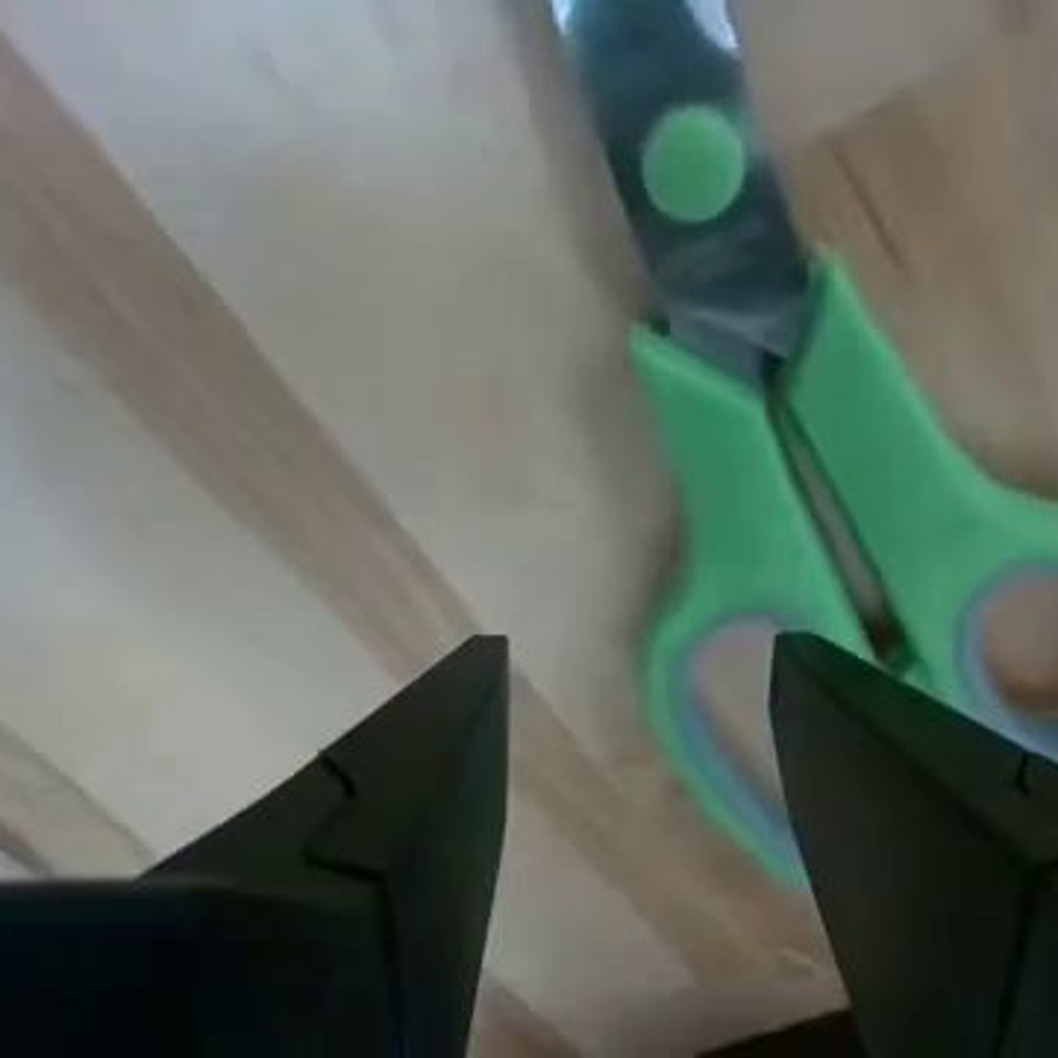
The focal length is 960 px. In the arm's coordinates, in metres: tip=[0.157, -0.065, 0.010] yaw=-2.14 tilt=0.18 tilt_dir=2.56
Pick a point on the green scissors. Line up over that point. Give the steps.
Green scissors: at (768, 357)
Spot straight below the gripper: (652, 570)
Gap right in the picture ≈ 0.011 m
Gap up in the picture ≈ 0.032 m
Picture right, in the arm's axes = (cos(yaw), sin(yaw)) = (cos(-2.14), sin(-2.14)) = (-0.539, -0.842)
Picture up, in the arm's axes = (-sin(yaw), cos(yaw)) = (0.842, -0.539)
Move = gap right × picture right + gap up × picture up = 0.011 × (-0.539, -0.842) + 0.032 × (0.842, -0.539) = (0.021, -0.027) m
New position = tip + move = (0.157, -0.065) + (0.021, -0.027) = (0.178, -0.092) m
Distance to move = √(0.021² + (-0.027)²) = 0.034 m
Lined up to begin with (within 0.02 m)? 0.034 ≥ 0.02, so no
